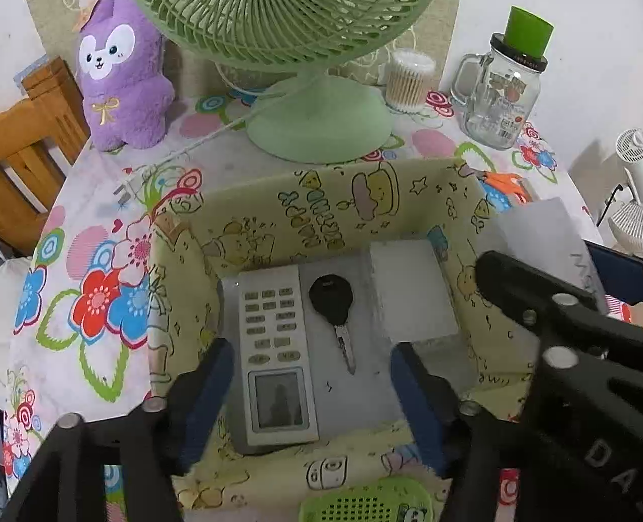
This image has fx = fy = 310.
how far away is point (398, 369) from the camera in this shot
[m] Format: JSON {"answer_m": 0.103}
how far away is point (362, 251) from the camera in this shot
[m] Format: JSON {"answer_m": 0.233}
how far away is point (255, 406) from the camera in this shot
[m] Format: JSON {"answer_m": 0.173}
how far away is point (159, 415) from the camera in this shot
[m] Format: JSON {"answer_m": 0.067}
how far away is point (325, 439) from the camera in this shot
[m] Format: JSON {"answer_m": 0.167}
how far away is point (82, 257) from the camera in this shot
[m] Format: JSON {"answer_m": 0.250}
